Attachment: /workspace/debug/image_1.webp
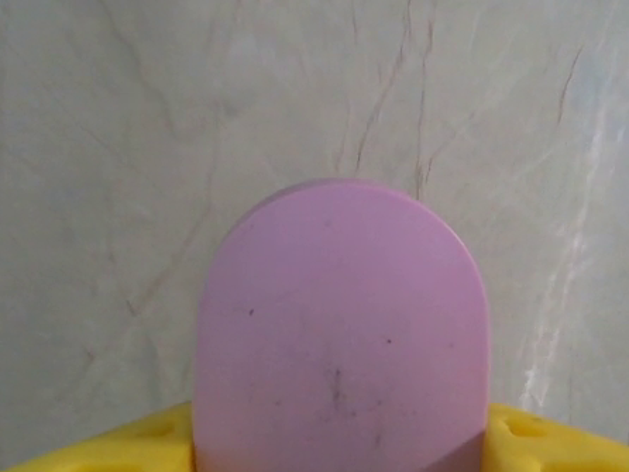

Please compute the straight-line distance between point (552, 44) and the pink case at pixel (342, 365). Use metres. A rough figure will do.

Approx. 0.10 meters

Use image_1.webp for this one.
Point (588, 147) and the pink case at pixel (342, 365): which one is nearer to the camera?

The pink case at pixel (342, 365)

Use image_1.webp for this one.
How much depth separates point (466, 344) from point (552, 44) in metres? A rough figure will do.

Approx. 0.06 meters

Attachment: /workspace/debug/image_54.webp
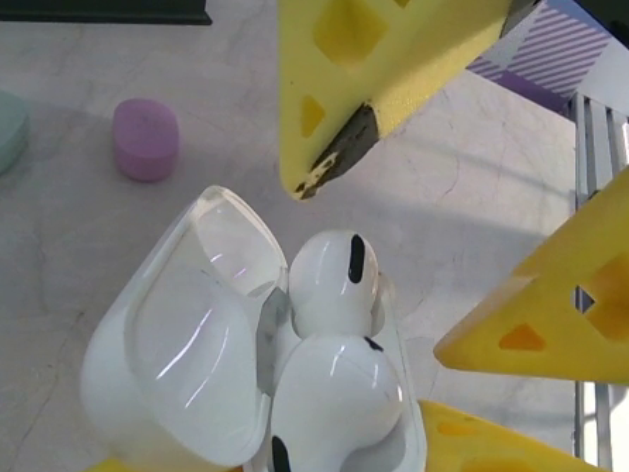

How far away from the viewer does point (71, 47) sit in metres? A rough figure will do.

Approx. 0.43 meters

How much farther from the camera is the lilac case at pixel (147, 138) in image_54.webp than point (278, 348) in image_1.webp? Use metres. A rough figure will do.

0.28 meters

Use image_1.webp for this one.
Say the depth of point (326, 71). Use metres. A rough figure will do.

Approx. 0.13 meters

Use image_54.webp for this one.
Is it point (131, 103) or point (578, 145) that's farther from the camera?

Point (578, 145)

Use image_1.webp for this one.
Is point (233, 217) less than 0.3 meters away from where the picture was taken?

Yes

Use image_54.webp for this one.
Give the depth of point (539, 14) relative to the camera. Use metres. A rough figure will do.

Approx. 0.63 meters

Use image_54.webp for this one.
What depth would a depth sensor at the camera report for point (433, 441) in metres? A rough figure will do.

Approx. 0.07 meters

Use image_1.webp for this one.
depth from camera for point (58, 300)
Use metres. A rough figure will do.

Approx. 0.13 meters

